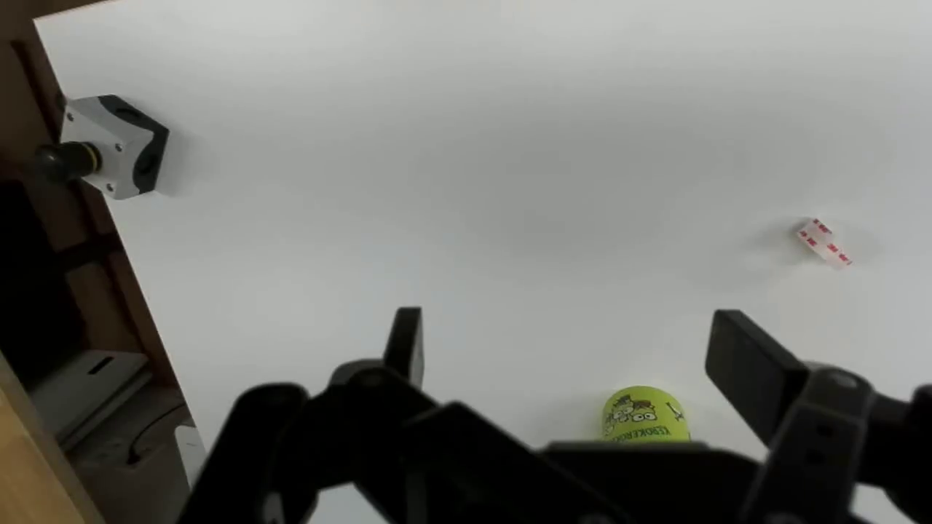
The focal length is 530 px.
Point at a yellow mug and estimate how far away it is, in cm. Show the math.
Position in the image: (642, 412)
Opposite edges: (602, 414), (683, 414)
Apparent span = 683 - 602 = 81 px
Actual span ≈ 7.6 cm
Distance = focal length · actual span / apparent span = 530 · 7.6 / 81 = 49.7 cm
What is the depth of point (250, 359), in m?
0.668
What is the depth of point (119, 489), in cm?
148.3
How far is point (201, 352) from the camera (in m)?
0.686
